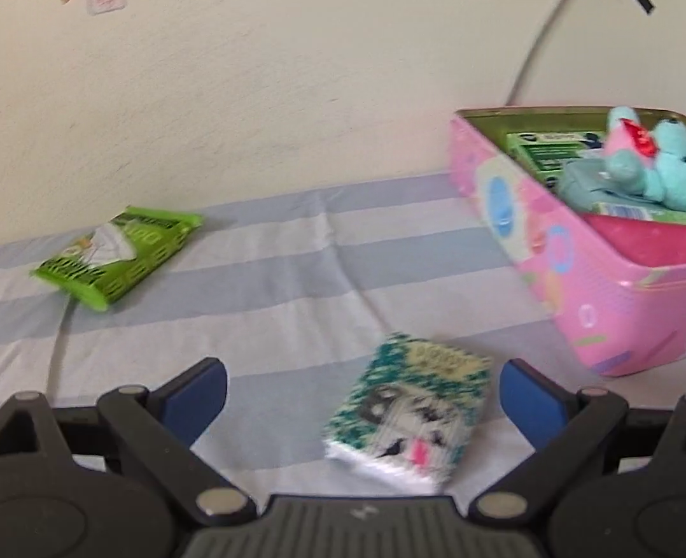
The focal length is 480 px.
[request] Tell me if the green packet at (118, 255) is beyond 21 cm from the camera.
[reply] Yep.
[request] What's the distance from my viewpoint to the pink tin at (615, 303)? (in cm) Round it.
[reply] I'd estimate 21 cm.
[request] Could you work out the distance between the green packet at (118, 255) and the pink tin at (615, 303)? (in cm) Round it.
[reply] It comes to 33 cm.
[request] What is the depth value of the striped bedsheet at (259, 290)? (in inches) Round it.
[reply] About 13 in.
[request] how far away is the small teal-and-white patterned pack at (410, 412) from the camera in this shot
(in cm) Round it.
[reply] About 20 cm from the camera.
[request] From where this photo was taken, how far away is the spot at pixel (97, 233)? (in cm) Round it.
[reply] 36 cm or so.
